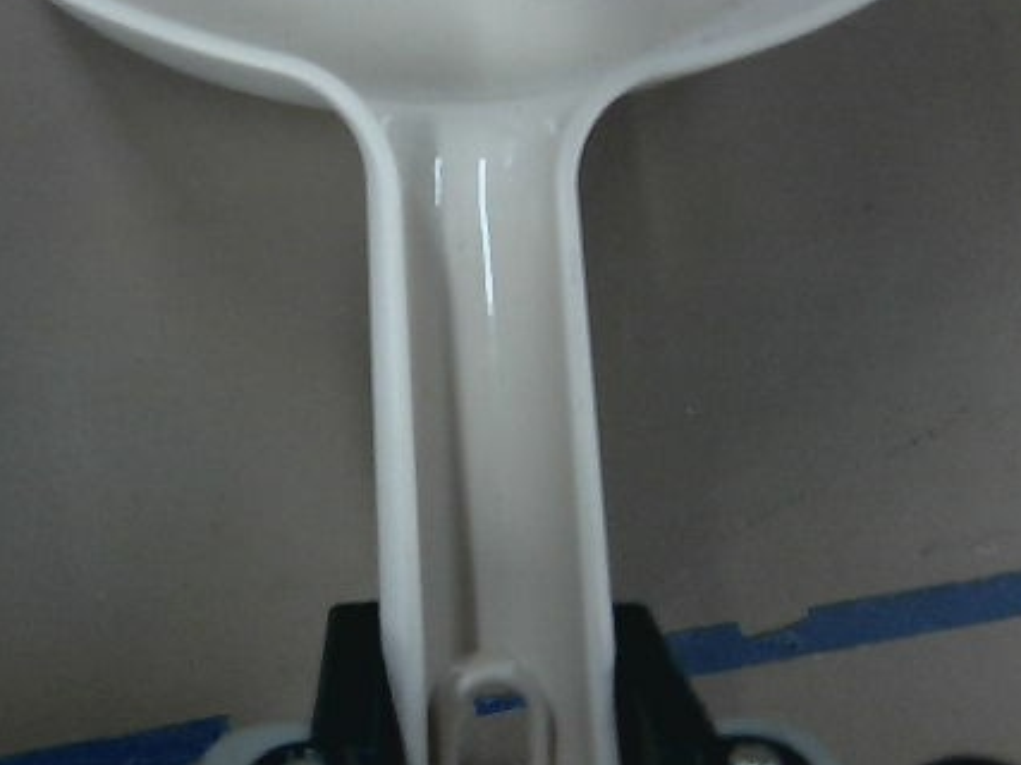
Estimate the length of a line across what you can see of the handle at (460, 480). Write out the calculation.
Real span ≈ 2.9 cm
Edges: (378, 485), (598, 474)
Apparent span = √((598 − 378)² + (485 − 474)²) = 220 px
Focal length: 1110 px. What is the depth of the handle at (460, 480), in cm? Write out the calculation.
Depth = focal length × real span ÷ apparent span = 1110 × 2.9 ÷ 220 = 14.6 cm
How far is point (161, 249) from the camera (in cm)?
23.4
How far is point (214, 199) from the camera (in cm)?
23.5
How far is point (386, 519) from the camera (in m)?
0.146
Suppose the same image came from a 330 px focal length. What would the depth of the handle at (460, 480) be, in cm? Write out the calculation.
Depth = focal length × real span ÷ apparent span = 330 × 2.9 ÷ 220 = 4.3 cm
